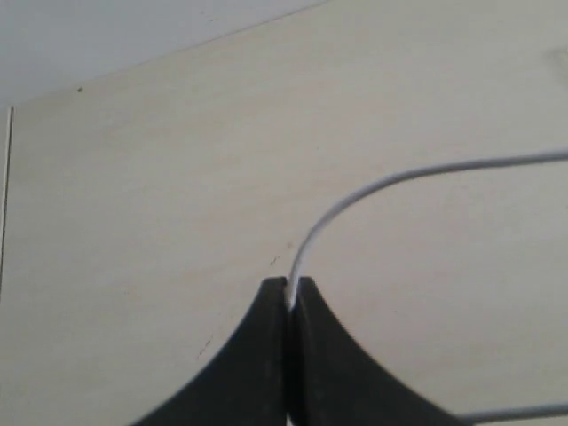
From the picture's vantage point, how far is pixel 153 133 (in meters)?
0.616

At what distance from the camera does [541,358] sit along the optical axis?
412mm

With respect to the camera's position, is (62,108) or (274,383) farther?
(62,108)

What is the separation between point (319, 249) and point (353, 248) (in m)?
0.039

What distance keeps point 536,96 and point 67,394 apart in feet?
2.087

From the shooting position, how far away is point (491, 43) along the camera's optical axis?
556mm

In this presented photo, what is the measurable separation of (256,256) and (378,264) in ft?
0.460

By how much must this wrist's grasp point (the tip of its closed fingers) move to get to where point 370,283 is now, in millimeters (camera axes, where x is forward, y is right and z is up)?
(352, 93, -66)

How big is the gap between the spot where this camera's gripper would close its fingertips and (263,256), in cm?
39.3

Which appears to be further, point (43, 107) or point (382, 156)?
point (43, 107)

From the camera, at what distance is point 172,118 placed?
61.9 centimetres

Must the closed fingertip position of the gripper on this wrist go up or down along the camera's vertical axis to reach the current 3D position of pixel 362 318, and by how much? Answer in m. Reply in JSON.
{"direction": "down", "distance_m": 0.100}

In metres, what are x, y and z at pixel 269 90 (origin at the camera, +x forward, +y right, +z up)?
(0.603, -0.018, 0.142)

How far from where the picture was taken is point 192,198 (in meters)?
0.561

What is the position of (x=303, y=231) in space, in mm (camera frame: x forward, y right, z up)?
(511, 24, -45)

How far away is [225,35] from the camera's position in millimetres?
657

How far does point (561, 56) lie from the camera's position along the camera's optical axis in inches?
20.79

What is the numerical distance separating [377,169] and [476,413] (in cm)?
26.5

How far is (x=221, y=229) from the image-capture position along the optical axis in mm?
535

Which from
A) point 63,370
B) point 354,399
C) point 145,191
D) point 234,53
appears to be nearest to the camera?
point 354,399

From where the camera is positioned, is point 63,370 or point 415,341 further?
point 63,370

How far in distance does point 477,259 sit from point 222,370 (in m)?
0.441

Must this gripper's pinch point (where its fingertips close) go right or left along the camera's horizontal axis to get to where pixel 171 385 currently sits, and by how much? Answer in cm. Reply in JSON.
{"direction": "left", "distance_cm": 12.1}

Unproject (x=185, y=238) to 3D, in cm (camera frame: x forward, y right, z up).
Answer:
(54.0, -11.9, -5.6)

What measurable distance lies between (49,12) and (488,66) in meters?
0.554

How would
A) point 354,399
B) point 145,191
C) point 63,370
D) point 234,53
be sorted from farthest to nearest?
point 234,53 → point 145,191 → point 63,370 → point 354,399

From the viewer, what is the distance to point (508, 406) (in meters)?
0.404
